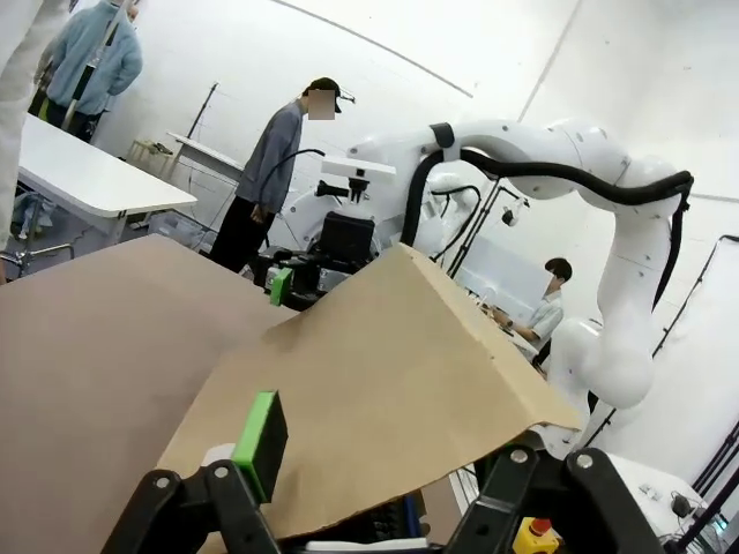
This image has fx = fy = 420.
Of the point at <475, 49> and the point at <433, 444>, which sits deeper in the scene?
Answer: the point at <475, 49>
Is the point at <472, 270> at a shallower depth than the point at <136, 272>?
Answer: nope
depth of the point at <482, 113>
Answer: 3.83 metres
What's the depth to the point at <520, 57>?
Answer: 3.68 metres
